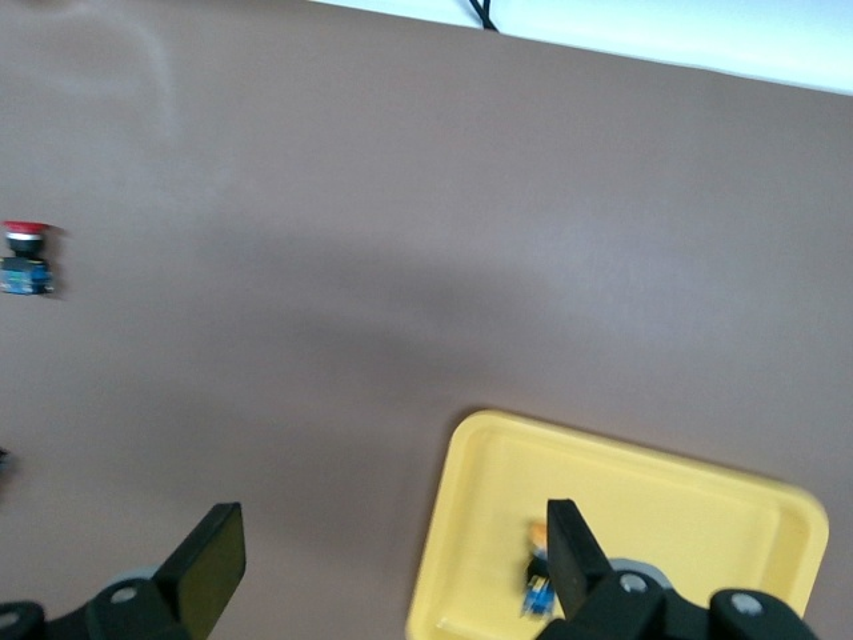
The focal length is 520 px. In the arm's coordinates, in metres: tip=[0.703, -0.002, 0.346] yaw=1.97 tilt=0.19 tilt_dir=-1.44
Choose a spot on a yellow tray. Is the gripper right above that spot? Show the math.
Yellow tray: at (721, 527)
Spot straight below the gripper: (479, 360)
Gap right in the image ≈ 0.226 m
Gap up in the image ≈ -0.155 m
Image right, in the arm's axes = (cos(yaw), sin(yaw)) = (cos(1.97), sin(1.97)) = (-0.389, 0.921)
Image up, in the arm's axes = (-sin(yaw), cos(yaw)) = (-0.921, -0.389)
Move = gap right × image right + gap up × image up = 0.226 × (-0.389, 0.921) + (-0.155) × (-0.921, -0.389) = (0.055, 0.268) m
Goal = tip + move = (0.703, -0.002) + (0.055, 0.268) = (0.758, 0.266) m
Distance to move = √(0.055² + 0.268²) = 0.274 m
Lined up (within 0.02 m)? 0.274 ≥ 0.02, so no
